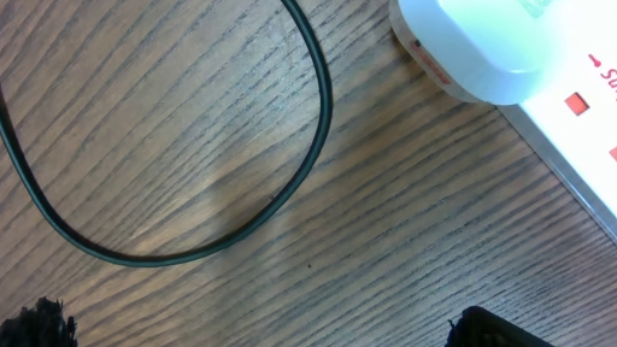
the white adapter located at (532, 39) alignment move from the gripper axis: right: 0.064 metres, up: 0.064 metres
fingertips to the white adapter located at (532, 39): 0.095 metres
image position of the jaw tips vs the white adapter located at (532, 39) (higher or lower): lower
